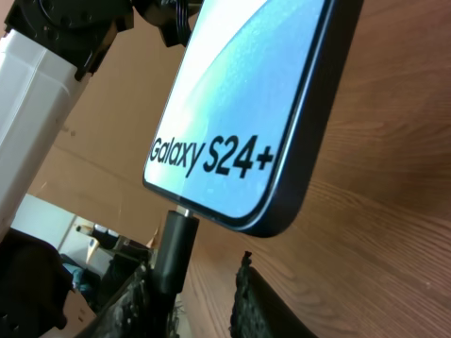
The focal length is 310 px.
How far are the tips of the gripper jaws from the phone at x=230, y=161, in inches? 1.8 inches.
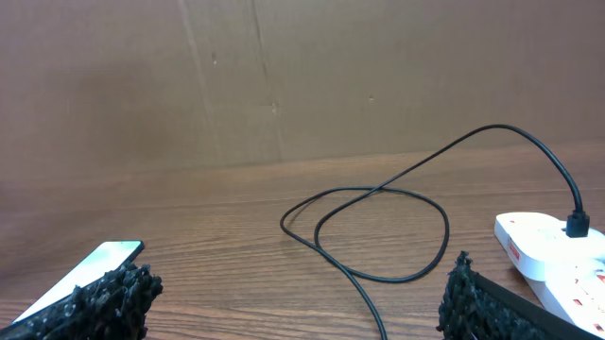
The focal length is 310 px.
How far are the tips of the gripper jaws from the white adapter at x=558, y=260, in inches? 10.7 inches.
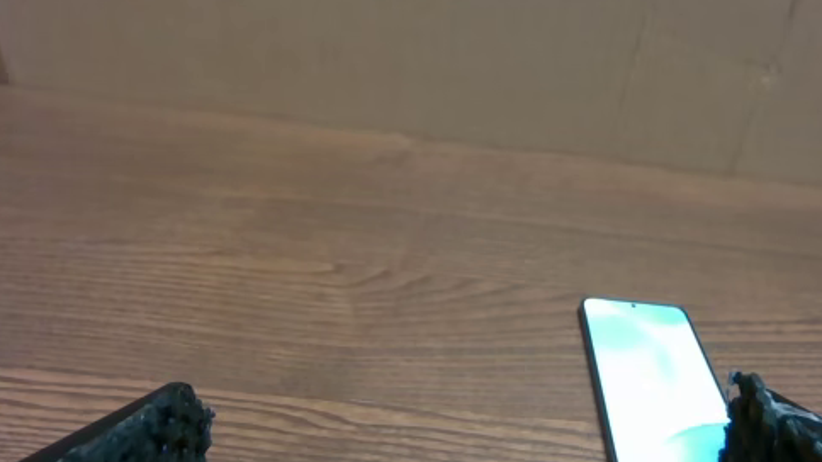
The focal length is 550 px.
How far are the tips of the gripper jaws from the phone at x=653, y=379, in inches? 10.5 inches.
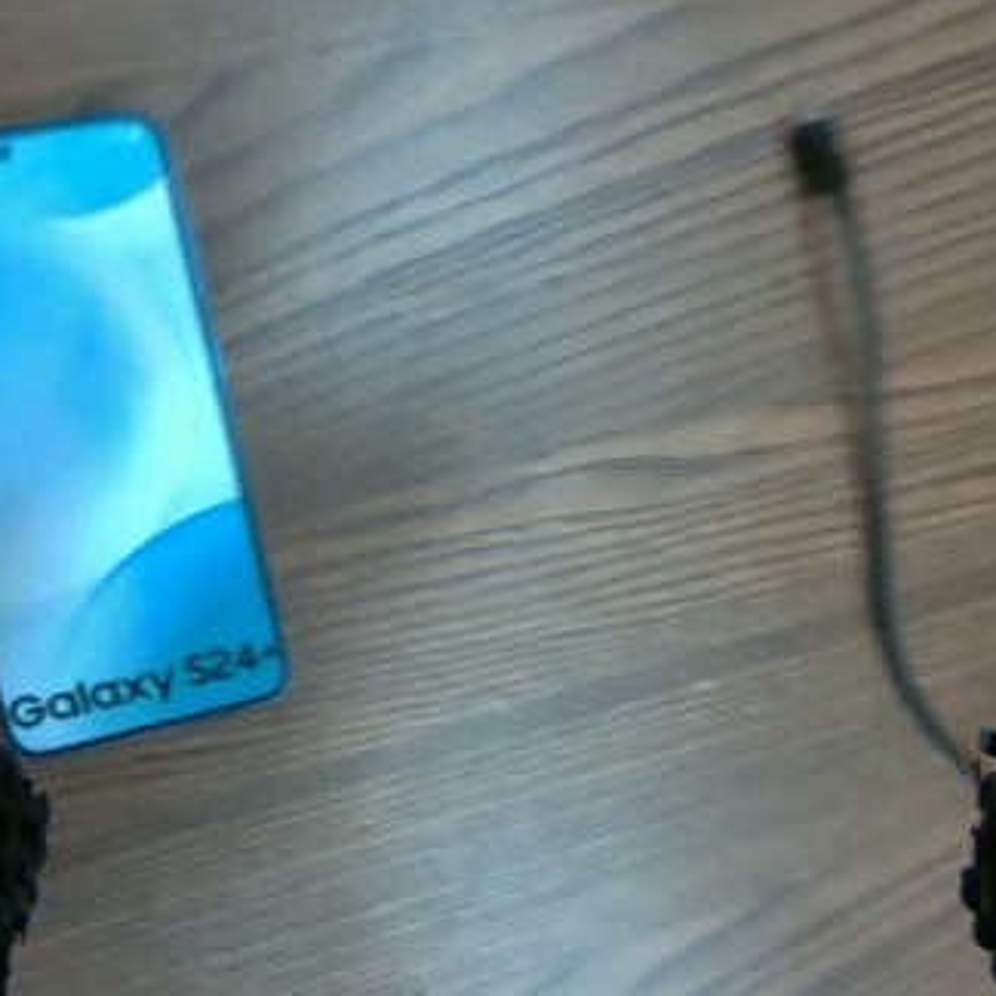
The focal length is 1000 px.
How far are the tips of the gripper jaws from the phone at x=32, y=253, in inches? 8.1 inches.
